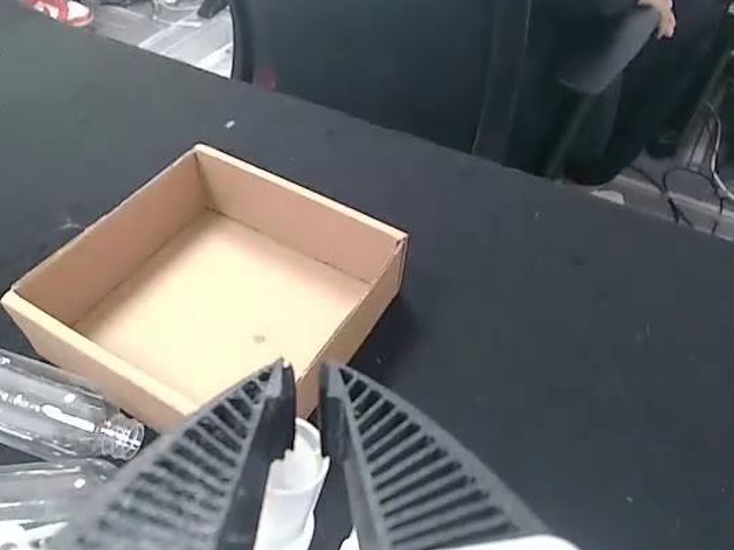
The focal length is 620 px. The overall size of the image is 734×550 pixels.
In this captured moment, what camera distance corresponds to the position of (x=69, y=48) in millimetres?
512

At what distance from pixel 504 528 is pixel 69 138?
449 millimetres

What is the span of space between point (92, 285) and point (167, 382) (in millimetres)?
78

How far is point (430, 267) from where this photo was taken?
381mm

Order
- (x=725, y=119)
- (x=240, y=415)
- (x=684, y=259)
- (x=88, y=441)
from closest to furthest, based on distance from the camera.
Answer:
(x=240, y=415), (x=88, y=441), (x=684, y=259), (x=725, y=119)

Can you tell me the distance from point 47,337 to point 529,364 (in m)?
0.251

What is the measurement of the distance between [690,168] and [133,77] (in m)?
1.265

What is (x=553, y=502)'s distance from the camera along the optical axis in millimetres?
298

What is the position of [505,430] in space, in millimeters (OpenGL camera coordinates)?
(71, -79, -319)

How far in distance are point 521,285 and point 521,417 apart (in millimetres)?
86

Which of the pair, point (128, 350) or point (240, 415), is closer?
point (240, 415)

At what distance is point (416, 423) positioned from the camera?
106 mm

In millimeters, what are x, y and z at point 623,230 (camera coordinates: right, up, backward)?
(163, 28, -403)

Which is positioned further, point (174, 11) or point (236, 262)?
point (174, 11)

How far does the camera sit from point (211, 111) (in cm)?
46.8

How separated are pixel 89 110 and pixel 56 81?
2.03 inches

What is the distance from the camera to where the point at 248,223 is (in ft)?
1.285

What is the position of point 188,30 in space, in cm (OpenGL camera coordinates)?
(-51.6, 70.6, -176.4)

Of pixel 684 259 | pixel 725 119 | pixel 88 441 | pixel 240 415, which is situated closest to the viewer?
pixel 240 415

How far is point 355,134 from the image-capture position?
45.6cm

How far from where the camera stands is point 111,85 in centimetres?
48.3

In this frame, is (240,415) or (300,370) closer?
(240,415)

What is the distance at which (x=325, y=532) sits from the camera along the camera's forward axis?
285mm
